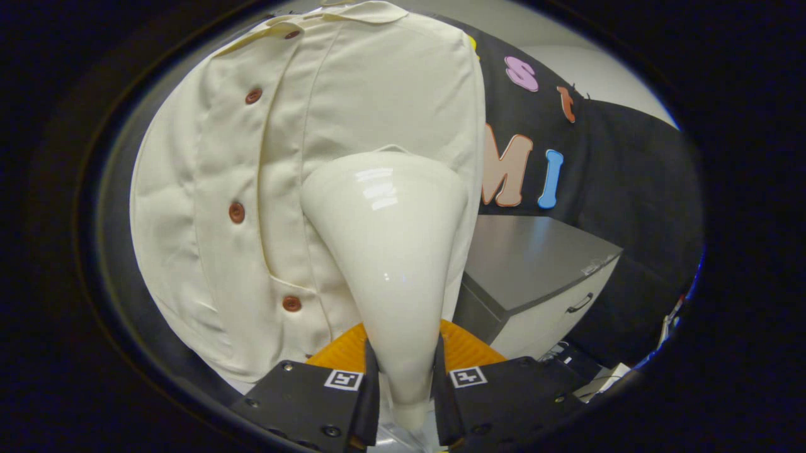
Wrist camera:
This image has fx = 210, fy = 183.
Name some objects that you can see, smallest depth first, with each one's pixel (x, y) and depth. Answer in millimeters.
- brown letter M: [505, 172], 621 mm
- blue letter I: [548, 199], 762 mm

